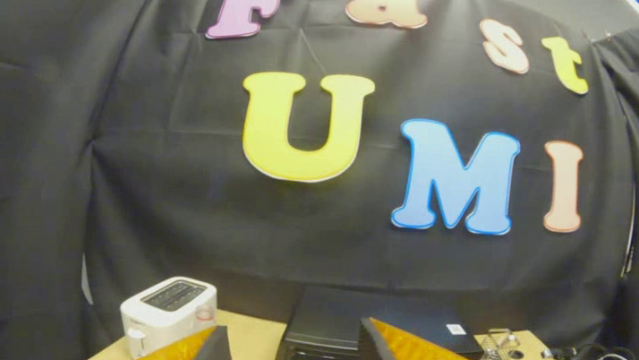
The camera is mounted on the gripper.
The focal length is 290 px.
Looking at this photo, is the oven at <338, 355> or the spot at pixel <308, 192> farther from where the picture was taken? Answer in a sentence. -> Of the oven at <338, 355> and the spot at pixel <308, 192>, the one with the larger depth is the spot at pixel <308, 192>.
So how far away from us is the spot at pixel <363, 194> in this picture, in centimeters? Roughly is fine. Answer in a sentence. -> The spot at pixel <363, 194> appears at a camera distance of 71 cm.
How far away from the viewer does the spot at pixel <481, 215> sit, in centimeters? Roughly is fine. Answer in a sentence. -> The camera sees the spot at pixel <481, 215> at a depth of 68 cm.
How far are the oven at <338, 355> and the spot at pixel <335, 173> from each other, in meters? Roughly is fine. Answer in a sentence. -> Measured point to point, the oven at <338, 355> and the spot at pixel <335, 173> are 0.48 m apart.
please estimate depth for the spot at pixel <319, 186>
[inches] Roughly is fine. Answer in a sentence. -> Looking through the camera, the spot at pixel <319, 186> is about 28 in away.
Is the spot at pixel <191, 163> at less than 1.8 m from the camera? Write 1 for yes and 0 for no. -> 1
